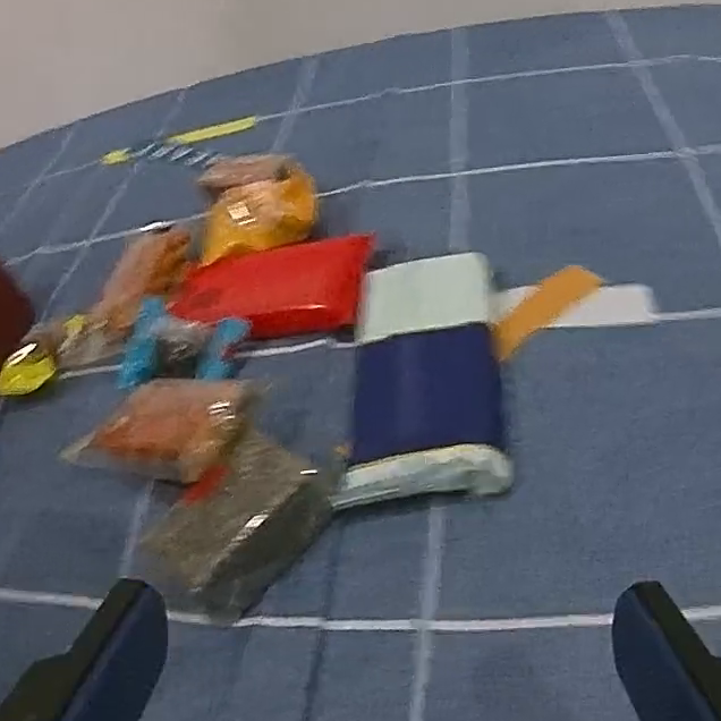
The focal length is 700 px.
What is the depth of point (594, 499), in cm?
22.2
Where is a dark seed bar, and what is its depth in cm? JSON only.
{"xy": [236, 532], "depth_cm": 21.8}
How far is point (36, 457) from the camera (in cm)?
31.6
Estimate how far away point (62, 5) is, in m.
0.545
